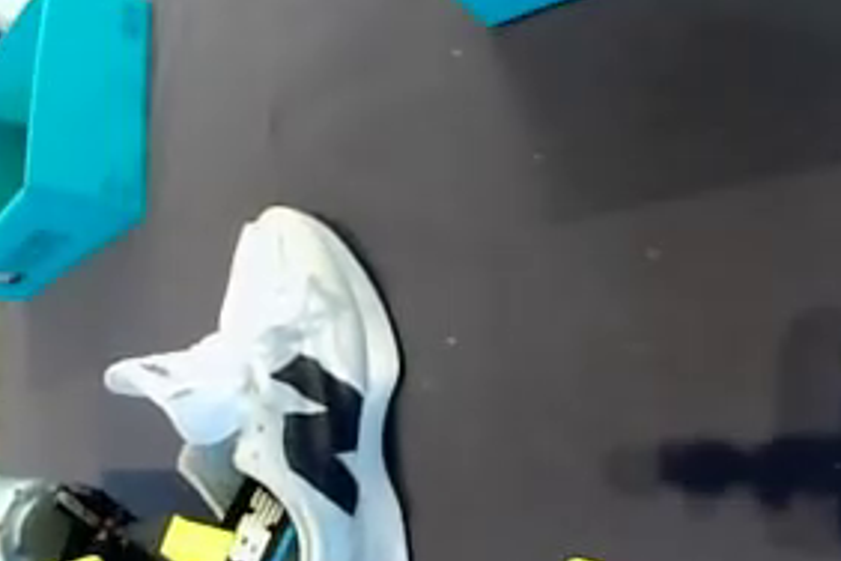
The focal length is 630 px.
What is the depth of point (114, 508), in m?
0.39
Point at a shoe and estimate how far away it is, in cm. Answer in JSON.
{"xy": [272, 401], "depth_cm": 35.8}
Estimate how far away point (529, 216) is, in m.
0.35
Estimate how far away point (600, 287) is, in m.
0.32
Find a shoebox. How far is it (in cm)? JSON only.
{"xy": [52, 114], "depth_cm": 55.4}
